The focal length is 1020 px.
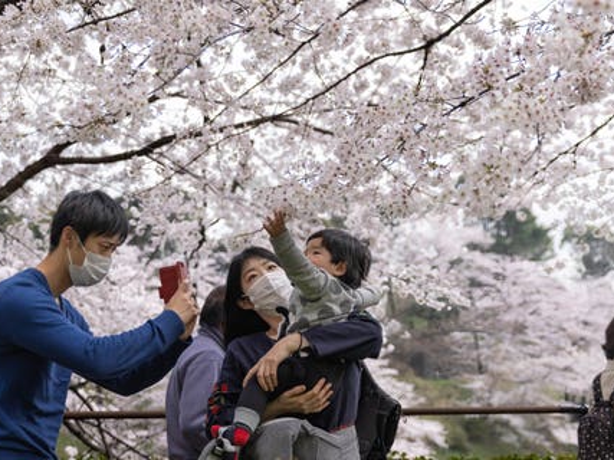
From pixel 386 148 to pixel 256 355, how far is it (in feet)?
5.44

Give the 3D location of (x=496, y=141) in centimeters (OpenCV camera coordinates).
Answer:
(75, -35, 409)

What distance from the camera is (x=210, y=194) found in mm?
8190

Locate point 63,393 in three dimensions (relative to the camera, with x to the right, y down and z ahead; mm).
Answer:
(-649, 437, 2697)

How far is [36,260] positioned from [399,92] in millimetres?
5903

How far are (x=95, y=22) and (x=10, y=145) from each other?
1068 mm

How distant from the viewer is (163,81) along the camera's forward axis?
5.93 m

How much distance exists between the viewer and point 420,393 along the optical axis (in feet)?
69.7

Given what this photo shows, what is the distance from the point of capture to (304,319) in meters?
3.09

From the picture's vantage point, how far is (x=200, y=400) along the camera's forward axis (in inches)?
139

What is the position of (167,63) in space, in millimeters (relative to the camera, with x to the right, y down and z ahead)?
(-772, -920, 5616)

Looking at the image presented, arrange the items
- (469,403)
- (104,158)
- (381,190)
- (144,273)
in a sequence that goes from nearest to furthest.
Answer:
(381,190)
(104,158)
(144,273)
(469,403)

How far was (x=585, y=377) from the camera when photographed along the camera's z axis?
21.4m

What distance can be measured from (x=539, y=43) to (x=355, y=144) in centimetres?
121

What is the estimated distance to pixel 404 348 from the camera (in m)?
22.5

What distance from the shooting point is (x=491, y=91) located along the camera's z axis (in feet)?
13.5

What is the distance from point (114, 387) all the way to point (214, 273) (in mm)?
14669

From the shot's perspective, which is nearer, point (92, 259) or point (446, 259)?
point (92, 259)

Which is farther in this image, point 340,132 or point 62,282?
point 340,132

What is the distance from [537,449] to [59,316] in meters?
18.1

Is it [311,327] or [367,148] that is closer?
[311,327]

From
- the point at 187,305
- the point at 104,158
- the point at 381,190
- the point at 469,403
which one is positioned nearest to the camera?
the point at 187,305

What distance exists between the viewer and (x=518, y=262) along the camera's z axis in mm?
23687
